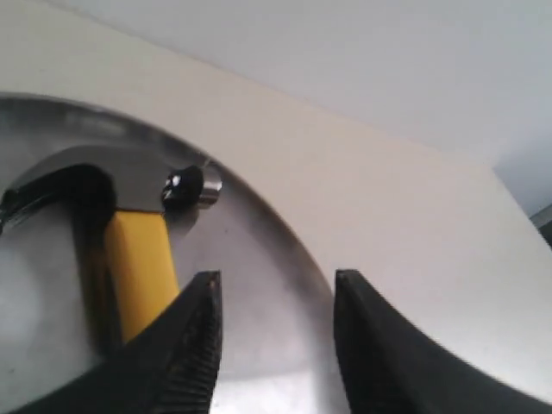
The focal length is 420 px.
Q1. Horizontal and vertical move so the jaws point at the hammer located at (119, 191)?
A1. About 7.1 cm to the left and 0.3 cm up.

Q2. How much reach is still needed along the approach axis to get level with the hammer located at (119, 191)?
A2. That'd be 7.8 cm.

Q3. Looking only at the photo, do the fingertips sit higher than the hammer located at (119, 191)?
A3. No.

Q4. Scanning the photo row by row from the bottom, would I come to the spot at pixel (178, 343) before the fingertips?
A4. Yes.

